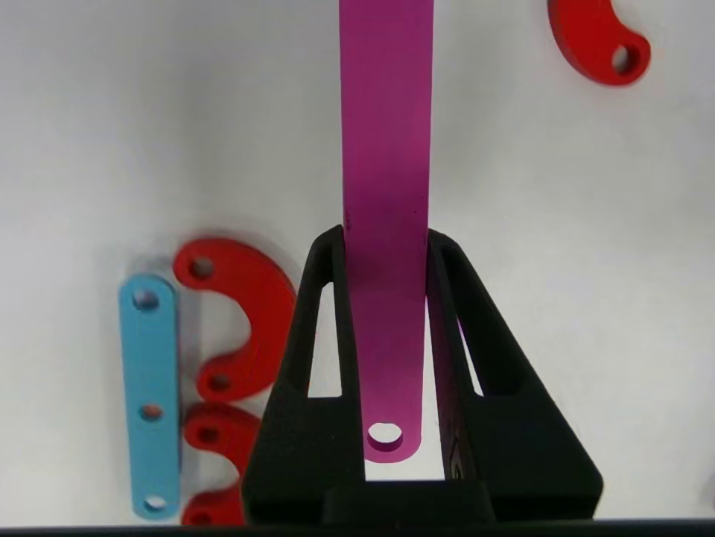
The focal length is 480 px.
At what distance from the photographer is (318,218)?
0.184 metres

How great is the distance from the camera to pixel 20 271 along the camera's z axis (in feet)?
0.593

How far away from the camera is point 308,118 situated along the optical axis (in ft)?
0.558

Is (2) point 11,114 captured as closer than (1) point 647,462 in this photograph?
Yes

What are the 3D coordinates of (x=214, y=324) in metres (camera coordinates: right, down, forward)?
(-0.058, 0.023, 0.194)

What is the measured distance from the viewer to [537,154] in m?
0.183

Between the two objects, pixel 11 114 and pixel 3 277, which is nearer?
pixel 11 114

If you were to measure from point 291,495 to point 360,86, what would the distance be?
85 millimetres

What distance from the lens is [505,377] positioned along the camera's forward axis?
0.088 meters

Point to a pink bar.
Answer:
(384, 224)

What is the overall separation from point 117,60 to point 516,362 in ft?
0.514

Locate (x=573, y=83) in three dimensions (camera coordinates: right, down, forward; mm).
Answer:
(79, -67, 175)

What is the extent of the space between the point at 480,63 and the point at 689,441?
8.67 inches

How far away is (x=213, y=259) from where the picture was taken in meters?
0.177

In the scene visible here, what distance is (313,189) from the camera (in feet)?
0.589

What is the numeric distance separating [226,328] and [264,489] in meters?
0.135

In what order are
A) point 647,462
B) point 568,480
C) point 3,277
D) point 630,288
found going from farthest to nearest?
point 647,462 > point 630,288 > point 3,277 > point 568,480

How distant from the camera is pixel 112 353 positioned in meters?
0.197
